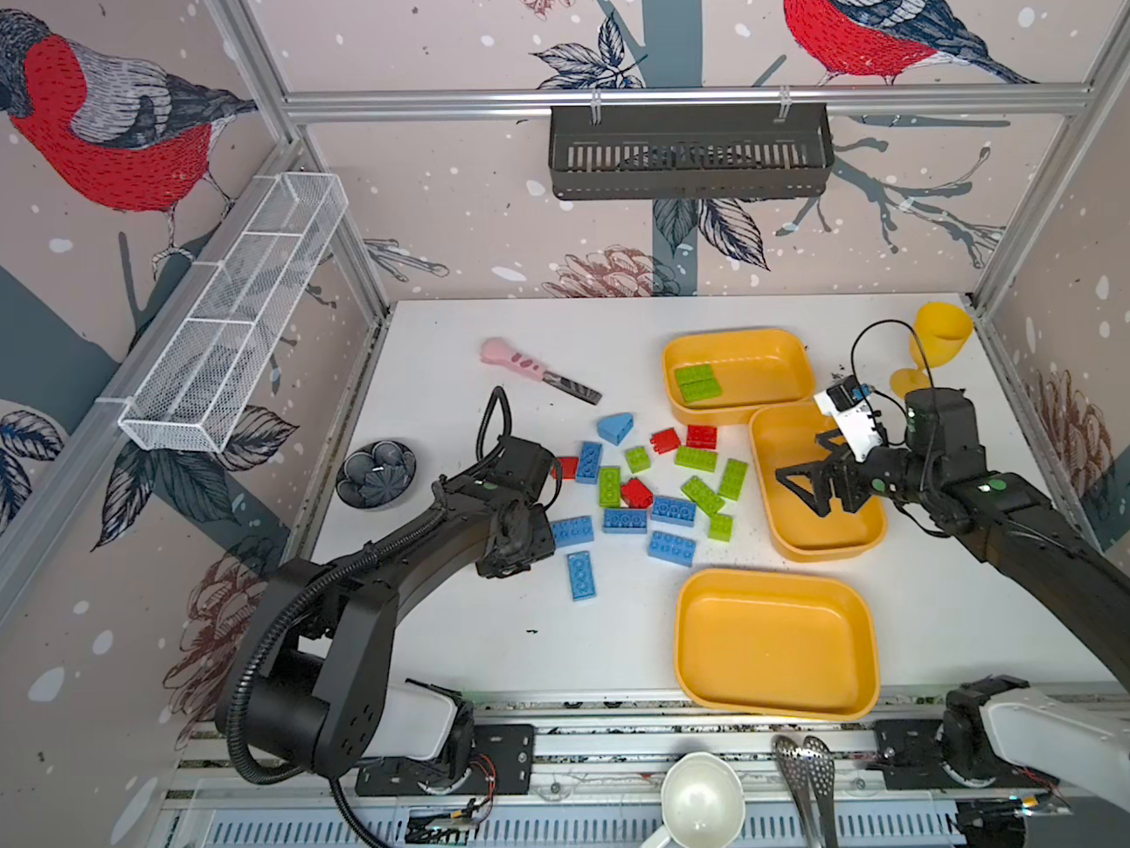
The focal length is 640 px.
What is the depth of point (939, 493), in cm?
63.0
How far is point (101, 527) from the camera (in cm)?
66.2
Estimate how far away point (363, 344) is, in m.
1.254
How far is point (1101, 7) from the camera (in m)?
0.881
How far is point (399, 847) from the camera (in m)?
0.698
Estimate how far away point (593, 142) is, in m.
0.974
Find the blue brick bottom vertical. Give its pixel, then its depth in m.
(580, 568), 0.899 m
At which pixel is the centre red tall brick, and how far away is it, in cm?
(637, 496), 95.7 cm
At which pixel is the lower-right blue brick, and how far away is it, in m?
(666, 546), 0.910 m
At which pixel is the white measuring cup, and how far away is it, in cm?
(703, 802), 70.9 cm
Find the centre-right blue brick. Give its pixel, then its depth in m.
(666, 510), 0.949 m
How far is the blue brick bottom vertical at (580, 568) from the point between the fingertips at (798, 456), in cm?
34.5
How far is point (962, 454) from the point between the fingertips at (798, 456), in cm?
22.2
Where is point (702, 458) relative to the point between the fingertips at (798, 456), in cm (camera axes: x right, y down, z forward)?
-10.8, 3.3, 19.3
